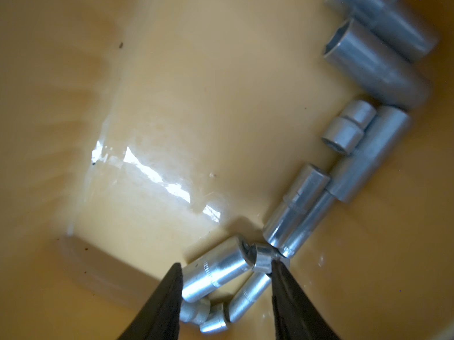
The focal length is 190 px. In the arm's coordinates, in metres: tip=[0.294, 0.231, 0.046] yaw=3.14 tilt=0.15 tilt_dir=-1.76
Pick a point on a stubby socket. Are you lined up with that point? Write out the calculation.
Stubby socket: pixel (216, 275)
Where the gripper would land: (231, 242)
Error right in the picture ~ -0.009 m
Error up in the picture ~ -0.018 m
Picture right, in the arm's axes = (cos(yaw), sin(yaw)) = (cos(3.14), sin(3.14)) = (-1.000, 0.002)
Picture up, in the arm's axes = (-sin(yaw), cos(yaw)) = (-0.002, -1.000)
Move = error right * picture right + error up * picture up = -0.009 * (-1.000, 0.002) + (-0.018) * (-0.002, -1.000) = (0.009, 0.018) m
Goal = tip + move = (0.294, 0.231) + (0.009, 0.018) = (0.303, 0.249) m
Distance to move = sqrt(0.009**2 + 0.018**2) = 0.02012 m
Lined up (within 0.02 m)? 0.02012 >= 0.02, so no
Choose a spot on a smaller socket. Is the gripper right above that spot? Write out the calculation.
Smaller socket: pixel (262, 259)
Where the gripper would land: (231, 242)
Error right in the picture ~ 0.019 m
Error up in the picture ~ -0.010 m
Picture right, in the arm's axes = (cos(yaw), sin(yaw)) = (cos(3.14), sin(3.14)) = (-1.000, 0.002)
Picture up, in the arm's axes = (-sin(yaw), cos(yaw)) = (-0.002, -1.000)
Move = error right * picture right + error up * picture up = 0.019 * (-1.000, 0.002) + (-0.010) * (-0.002, -1.000) = (-0.019, 0.010) m
Goal = tip + move = (0.294, 0.231) + (-0.019, 0.010) = (0.275, 0.241) m
Distance to move = sqrt((-0.019)**2 + 0.010**2) = 0.021 m
Lined up (within 0.02 m)? 0.021 >= 0.02, so no
